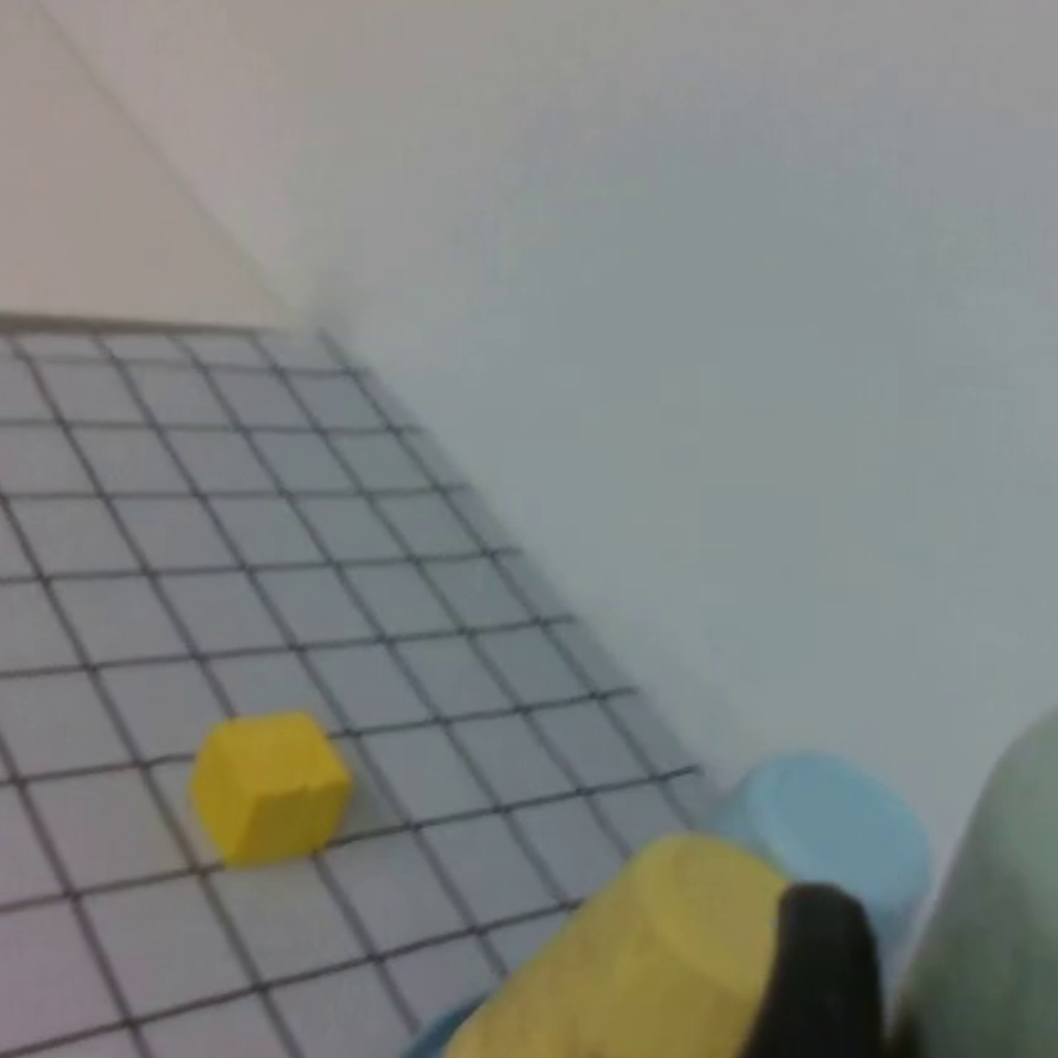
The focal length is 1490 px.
width (the yellow cube): 0.050 metres
measured depth of the yellow cube: 0.469 metres
